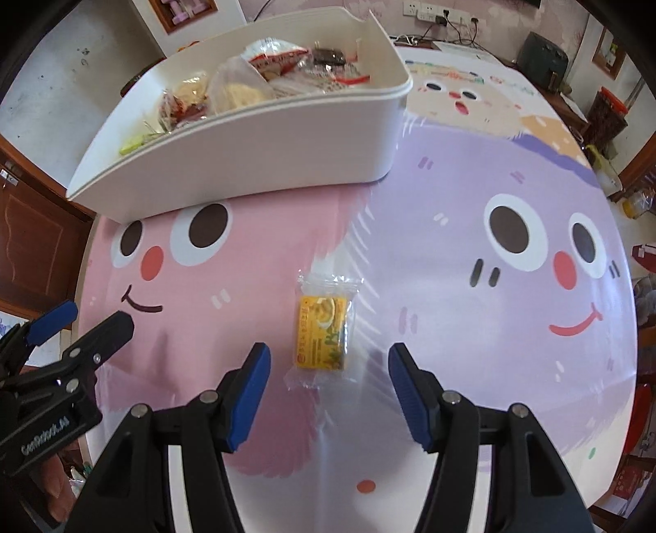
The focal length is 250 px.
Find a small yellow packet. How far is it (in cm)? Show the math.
Position in the image: (322, 315)
Endpoints: (319, 369), (325, 296)
Size in the image = √((325 - 319)² + (369 - 296)²) = 73 px
Real size ≈ 4.0 cm
Distance = focal length · real size / size in the image = 250 · 4.0 / 73 = 13.7 cm
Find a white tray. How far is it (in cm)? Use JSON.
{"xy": [320, 139], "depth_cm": 12.4}
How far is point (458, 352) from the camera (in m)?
0.136
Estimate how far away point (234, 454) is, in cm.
13.6
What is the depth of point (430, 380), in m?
0.088
